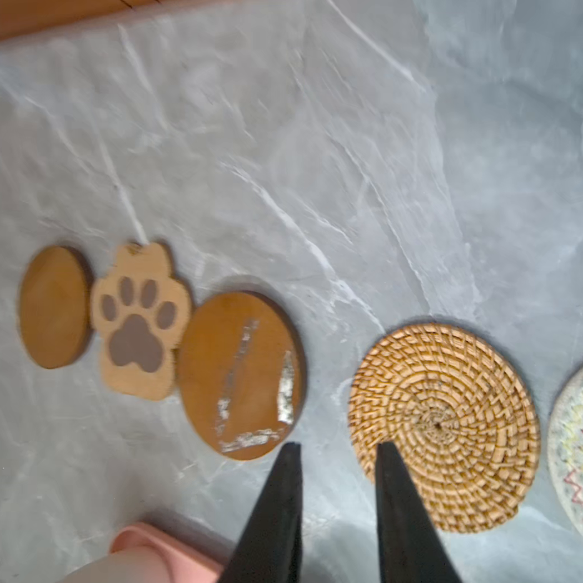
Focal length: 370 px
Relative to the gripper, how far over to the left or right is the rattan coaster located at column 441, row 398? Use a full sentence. The lateral move that lines the hand up with the rattan coaster located at column 441, row 398 is 5.7 cm right.
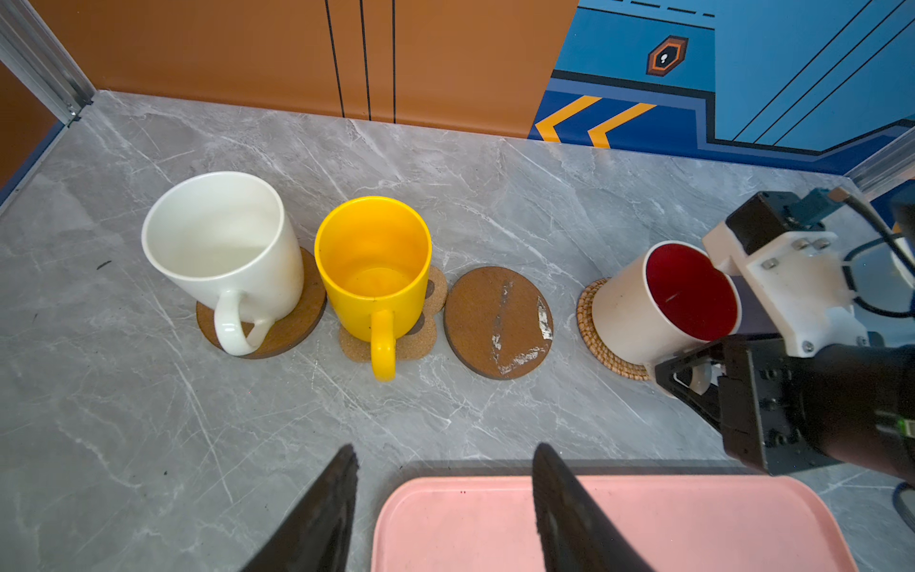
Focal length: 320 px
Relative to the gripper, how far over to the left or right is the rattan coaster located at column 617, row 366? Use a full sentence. The lateral move that lines the hand up with the rattan coaster located at column 617, row 366 is 17.2 cm right.
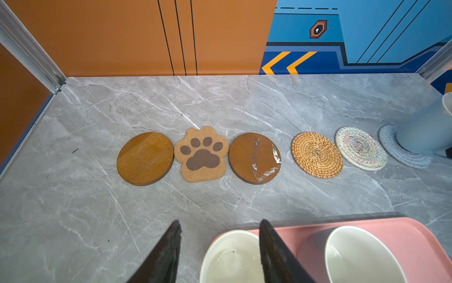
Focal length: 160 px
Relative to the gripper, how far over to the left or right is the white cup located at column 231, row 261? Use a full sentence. The lateral move that lines the hand up with the white cup located at column 231, row 261 is 1.9 cm right.
